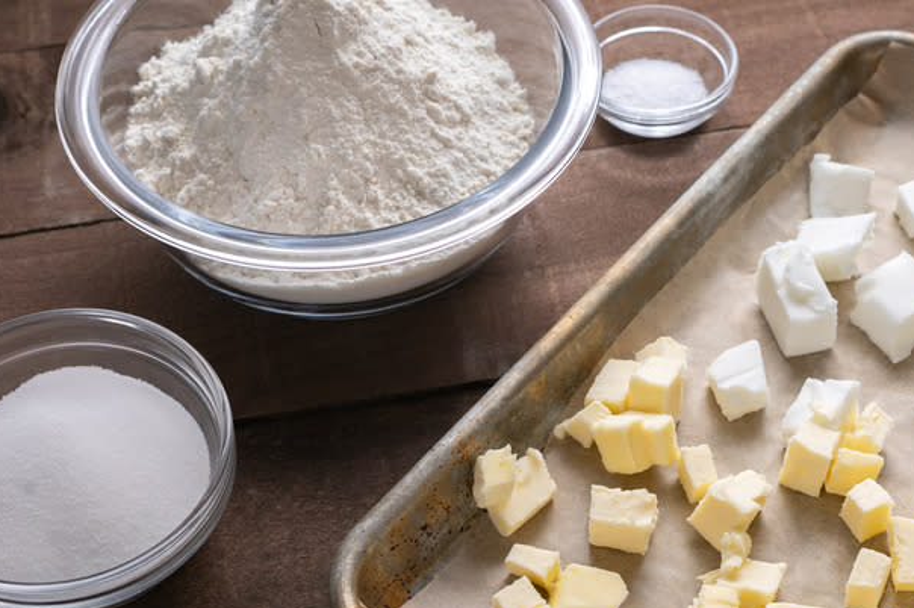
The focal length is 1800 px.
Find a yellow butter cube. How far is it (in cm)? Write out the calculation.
Location: (730, 505)
Endpoints: (698, 531), (764, 478)
Apparent span = √((764 − 698)² + (531 − 478)²) = 85 px
Physical span ≈ 2.1 cm
Distance = focal length × physical span ÷ apparent span = 1800 × 2.1 ÷ 85 = 44.5 cm
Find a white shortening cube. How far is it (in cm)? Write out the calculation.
Location: (795, 300)
Endpoints: (777, 244), (813, 351)
Apparent span = √((813 − 777)² + (351 − 244)²) = 113 px
Physical span ≈ 3.0 cm
Distance = focal length × physical span ÷ apparent span = 1800 × 3.0 ÷ 113 = 47.8 cm
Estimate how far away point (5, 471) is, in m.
0.435
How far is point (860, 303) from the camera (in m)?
0.479
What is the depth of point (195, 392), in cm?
45.3
